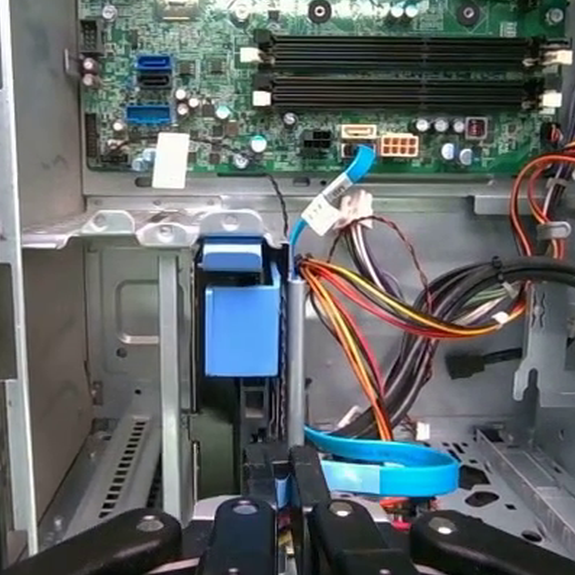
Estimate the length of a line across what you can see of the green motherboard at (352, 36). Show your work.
Actual size ≈ 24.6 cm
Edge pixels: (83, 36), (564, 36)
Apparent size = 564 − 83 = 481 px
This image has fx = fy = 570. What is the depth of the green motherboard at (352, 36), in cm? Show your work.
Distance from the camera = focal length × actual size ÷ apparent size = 570 × 24.6 ÷ 481 = 29.2 cm
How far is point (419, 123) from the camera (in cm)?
28.8
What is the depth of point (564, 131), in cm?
30.0
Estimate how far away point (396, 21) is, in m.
0.290
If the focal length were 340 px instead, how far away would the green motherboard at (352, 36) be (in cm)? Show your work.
Distance from the camera = focal length × actual size ÷ apparent size = 340 × 24.6 ÷ 481 = 17.4 cm
